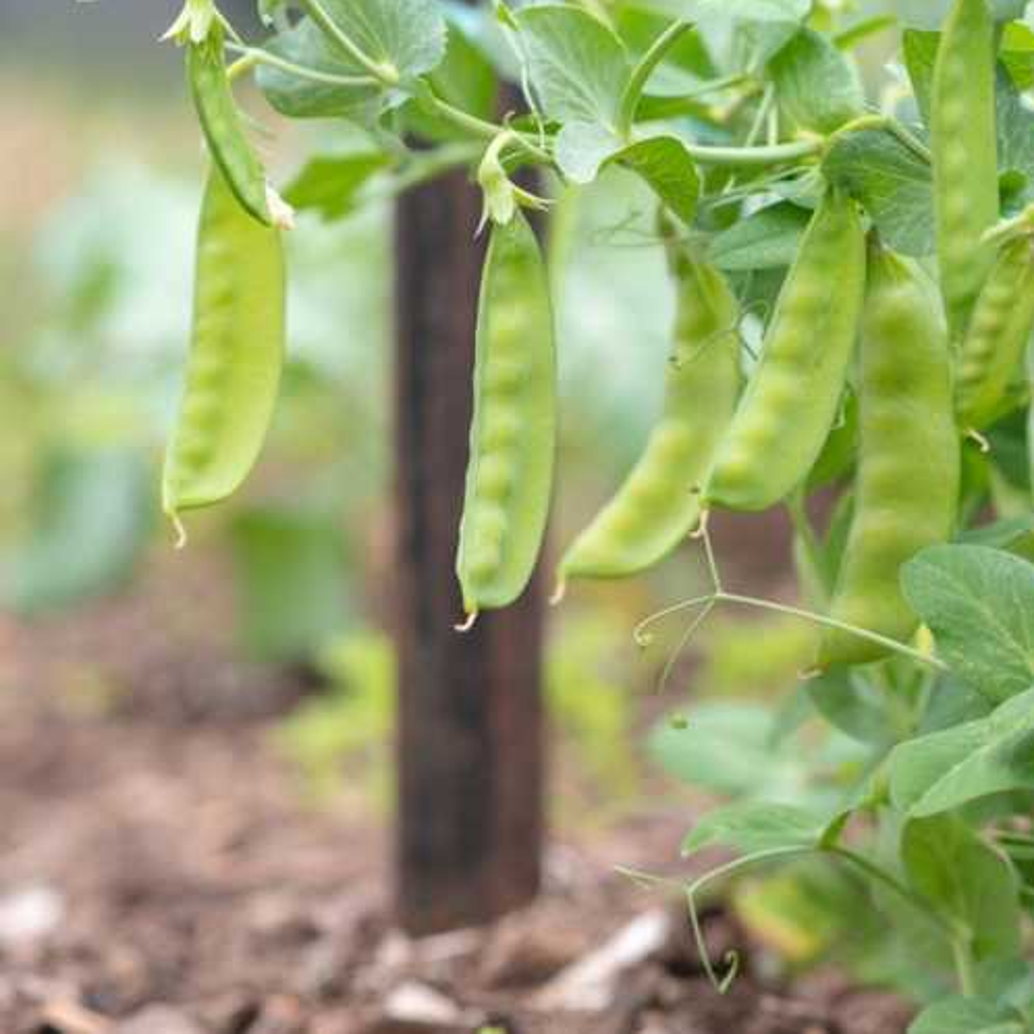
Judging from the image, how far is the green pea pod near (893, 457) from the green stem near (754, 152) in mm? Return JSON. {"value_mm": 65}
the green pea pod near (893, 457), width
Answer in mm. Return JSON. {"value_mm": 19}
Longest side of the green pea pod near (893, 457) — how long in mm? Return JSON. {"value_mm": 75}
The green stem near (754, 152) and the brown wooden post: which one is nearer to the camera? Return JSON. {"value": "green stem"}
